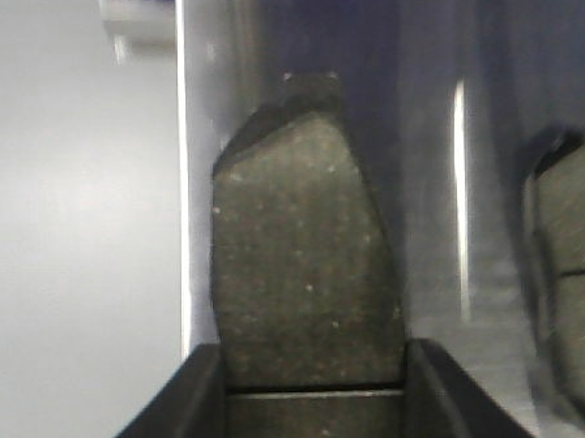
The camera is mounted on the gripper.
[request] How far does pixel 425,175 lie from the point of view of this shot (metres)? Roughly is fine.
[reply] 0.26 m
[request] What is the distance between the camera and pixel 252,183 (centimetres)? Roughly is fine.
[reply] 11 cm
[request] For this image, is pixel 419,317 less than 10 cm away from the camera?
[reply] no
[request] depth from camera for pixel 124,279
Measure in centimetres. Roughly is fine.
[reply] 107 cm
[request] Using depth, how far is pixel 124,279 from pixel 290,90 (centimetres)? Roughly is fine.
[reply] 98 cm
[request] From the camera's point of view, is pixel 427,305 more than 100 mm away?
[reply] yes
